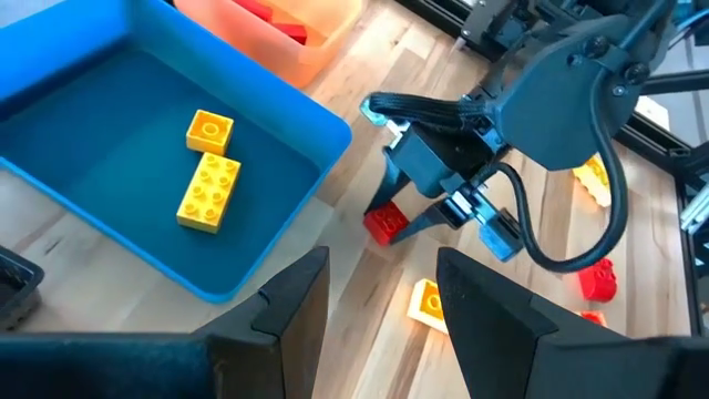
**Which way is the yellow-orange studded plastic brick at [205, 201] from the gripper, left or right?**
Left

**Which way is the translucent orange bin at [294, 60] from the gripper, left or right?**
Left

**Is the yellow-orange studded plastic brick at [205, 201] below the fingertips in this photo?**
No

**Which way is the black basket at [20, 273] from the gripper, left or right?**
Left

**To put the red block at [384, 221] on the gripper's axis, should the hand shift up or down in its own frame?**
Down

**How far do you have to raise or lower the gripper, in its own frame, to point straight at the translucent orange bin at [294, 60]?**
Up 67 mm

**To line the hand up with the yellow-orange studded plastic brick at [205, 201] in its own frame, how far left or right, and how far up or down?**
Left 135 mm, down 44 mm

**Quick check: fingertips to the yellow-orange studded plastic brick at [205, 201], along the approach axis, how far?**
Around 180 mm

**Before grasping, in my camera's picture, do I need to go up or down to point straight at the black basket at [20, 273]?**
Down

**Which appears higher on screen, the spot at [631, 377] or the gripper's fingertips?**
The gripper's fingertips

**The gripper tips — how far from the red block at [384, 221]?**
Around 234 mm

